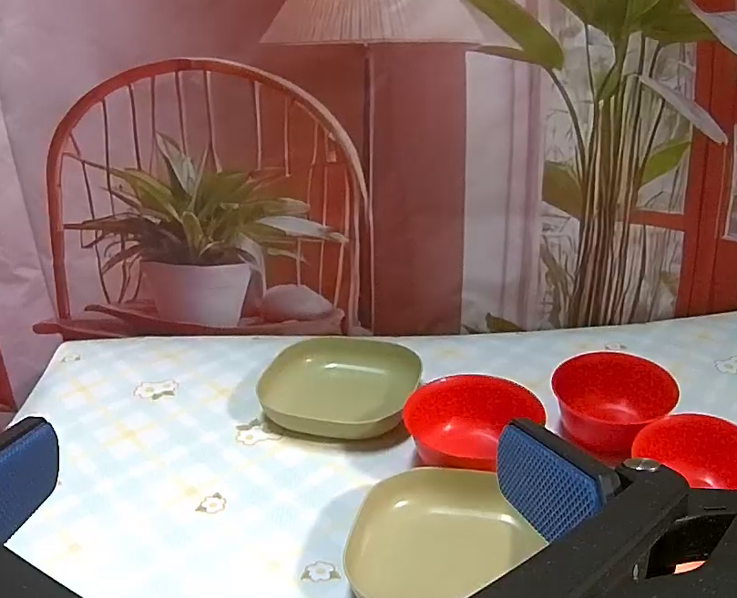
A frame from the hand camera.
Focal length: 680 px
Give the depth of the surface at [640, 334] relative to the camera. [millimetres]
766 mm
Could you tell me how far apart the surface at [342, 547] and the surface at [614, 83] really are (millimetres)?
580 mm
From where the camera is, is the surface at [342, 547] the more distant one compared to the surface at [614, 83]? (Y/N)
N
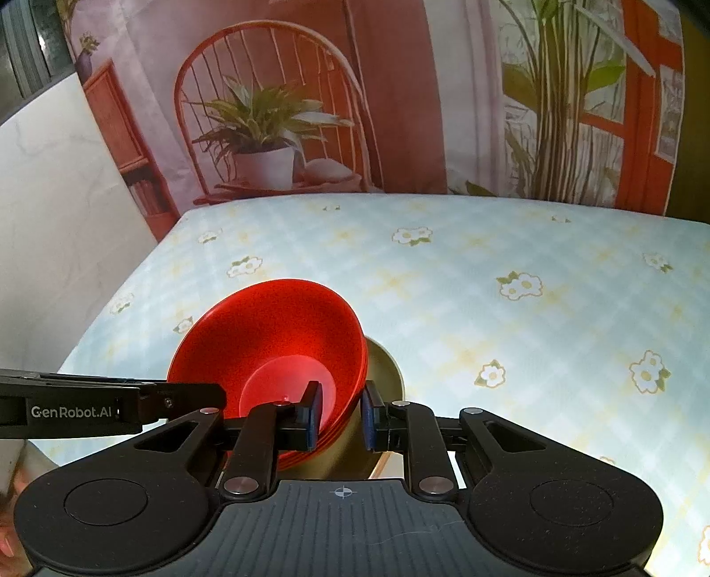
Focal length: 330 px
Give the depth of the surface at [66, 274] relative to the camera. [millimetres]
823 mm
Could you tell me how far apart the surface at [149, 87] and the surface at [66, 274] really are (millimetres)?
698 mm
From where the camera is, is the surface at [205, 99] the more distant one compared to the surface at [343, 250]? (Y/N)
Y
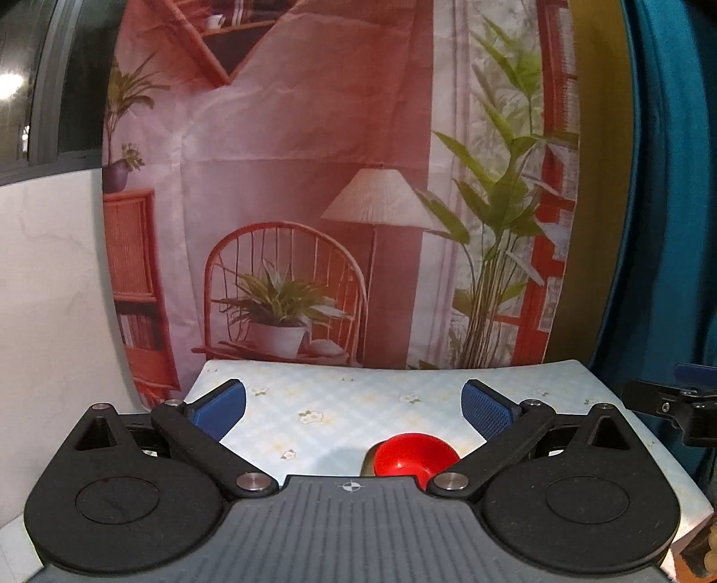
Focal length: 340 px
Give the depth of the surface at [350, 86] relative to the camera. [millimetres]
622 mm
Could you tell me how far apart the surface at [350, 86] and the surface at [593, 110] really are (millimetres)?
647 mm
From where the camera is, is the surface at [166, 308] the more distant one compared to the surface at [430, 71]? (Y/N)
Y
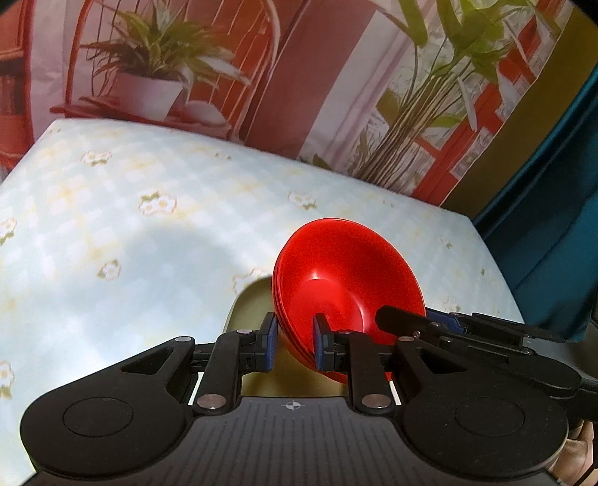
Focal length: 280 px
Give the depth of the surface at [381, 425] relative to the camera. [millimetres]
51 mm
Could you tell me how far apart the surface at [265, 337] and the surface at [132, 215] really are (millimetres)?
249 mm
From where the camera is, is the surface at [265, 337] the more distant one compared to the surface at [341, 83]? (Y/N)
N
